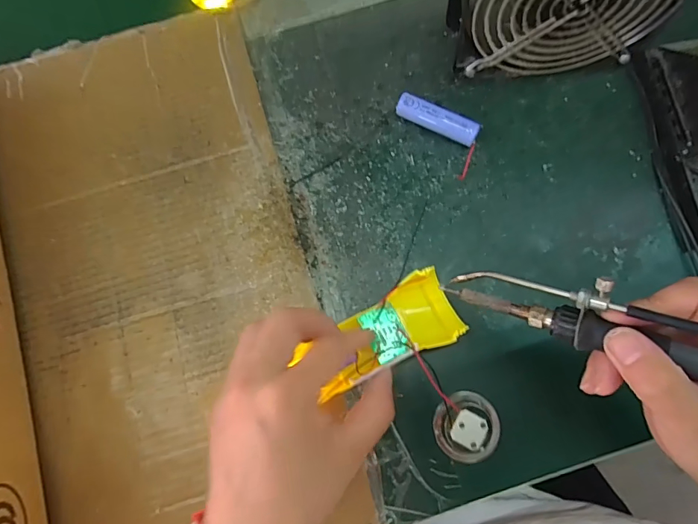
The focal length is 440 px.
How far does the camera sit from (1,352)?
297mm

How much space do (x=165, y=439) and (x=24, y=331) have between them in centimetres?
12.9

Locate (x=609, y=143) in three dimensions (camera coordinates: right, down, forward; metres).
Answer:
(0.200, -0.091, 0.326)

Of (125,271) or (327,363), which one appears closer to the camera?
(327,363)

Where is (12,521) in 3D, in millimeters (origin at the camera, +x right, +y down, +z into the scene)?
(-187, 144, 261)

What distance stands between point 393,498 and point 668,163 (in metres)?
0.31

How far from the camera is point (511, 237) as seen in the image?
12.68 inches

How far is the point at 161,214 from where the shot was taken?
1.120 feet

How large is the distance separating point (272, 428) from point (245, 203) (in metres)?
0.18

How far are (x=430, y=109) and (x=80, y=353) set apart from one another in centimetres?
30.8

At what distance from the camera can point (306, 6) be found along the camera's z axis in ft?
1.20

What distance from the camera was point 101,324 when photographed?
329mm

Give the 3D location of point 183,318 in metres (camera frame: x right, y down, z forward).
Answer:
(-0.118, 0.040, 0.327)

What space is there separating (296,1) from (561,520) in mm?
424

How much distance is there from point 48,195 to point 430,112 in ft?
0.97

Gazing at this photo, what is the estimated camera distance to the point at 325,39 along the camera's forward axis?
1.185ft

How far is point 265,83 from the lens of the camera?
359mm

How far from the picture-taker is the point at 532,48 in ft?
1.00

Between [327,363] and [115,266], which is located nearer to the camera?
[327,363]

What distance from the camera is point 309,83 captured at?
0.36 m

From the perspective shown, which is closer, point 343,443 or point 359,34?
point 343,443
